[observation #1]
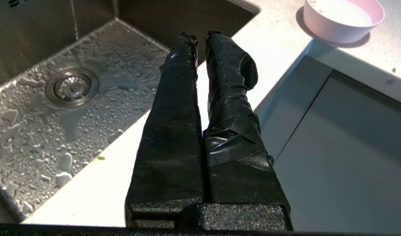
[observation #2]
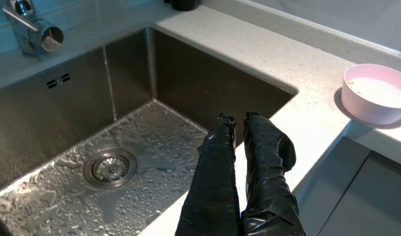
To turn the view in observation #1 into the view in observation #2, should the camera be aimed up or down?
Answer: Up
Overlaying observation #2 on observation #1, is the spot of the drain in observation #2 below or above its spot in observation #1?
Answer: Below
